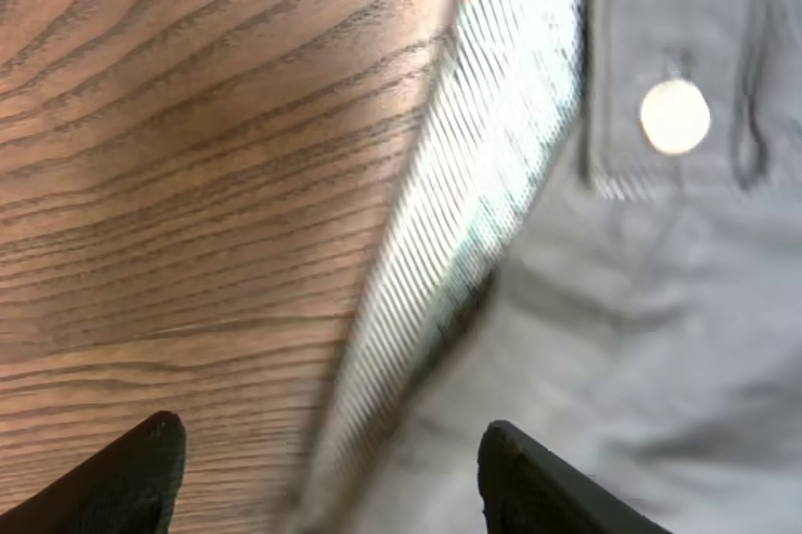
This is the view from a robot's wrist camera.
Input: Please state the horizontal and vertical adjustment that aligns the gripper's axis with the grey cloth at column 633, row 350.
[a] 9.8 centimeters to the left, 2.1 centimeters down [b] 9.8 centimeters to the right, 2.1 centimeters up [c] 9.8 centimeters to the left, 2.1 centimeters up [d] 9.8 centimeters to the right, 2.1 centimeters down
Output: d
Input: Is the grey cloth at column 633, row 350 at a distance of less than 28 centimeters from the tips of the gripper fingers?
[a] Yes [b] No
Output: a
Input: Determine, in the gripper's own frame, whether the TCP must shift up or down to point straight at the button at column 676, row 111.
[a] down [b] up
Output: b
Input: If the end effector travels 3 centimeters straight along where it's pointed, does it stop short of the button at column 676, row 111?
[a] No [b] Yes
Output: b
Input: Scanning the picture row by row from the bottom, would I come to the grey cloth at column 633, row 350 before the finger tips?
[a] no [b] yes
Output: a
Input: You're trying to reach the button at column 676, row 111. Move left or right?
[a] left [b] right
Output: b
